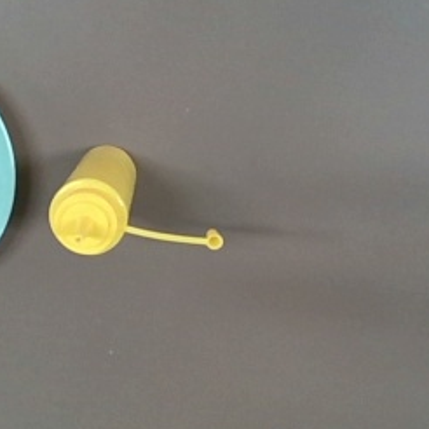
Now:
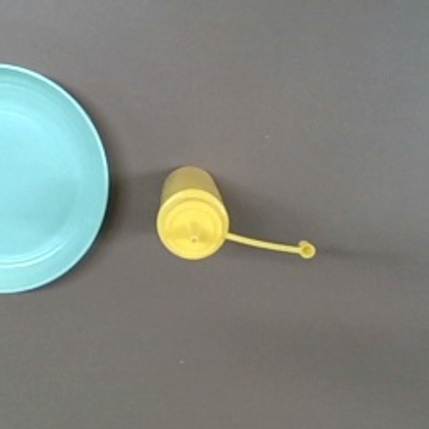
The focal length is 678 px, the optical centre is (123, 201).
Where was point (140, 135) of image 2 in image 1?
[49, 113]
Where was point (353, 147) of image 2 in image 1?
[280, 118]
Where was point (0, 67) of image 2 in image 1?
out of view
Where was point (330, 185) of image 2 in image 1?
[258, 160]
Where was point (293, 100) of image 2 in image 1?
[213, 68]
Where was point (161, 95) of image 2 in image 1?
[69, 68]
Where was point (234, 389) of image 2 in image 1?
[167, 379]
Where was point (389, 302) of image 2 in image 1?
[326, 282]
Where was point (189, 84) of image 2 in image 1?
[99, 56]
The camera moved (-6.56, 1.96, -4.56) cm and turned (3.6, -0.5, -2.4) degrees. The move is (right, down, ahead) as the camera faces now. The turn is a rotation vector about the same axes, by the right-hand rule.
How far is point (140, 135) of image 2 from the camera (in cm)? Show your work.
Match in image 1: (49, 113)
Lens distortion: small
Corrected for the turn = (49, 113) rotated by (-3.6, 0.5, 2.4) degrees = (58, 153)
Disparity in x = 58 - 140 = -82 px
Pixels from centre = 58 - 123 = -65 px
Depth = (focal length * move right - pixels from centre * move ahead) / disparity = (678 * (-6.56) - (-65) * (-4.56)) / (-82) = (-4447.68 - 296.4) / (-82) = -4744.08 / (-82) = 57.9 cm
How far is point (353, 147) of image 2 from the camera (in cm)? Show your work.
Match in image 1: (280, 118)
Lens distortion: small
Corrected for the turn = (280, 118) rotated by (-3.6, 0.5, 2.4) degrees = (288, 168)
Disparity in x = 288 - 353 = -65 px
Pixels from centre = 288 - 123 = 165 px
Depth = (focal length * move right - pixels from centre * move ahead) / disparity = (678 * (-6.56) - 165 * (-4.56)) / (-65) = (-4447.68 - (-752.4)) / (-65) = -3695.28 / (-65) = 56.9 cm
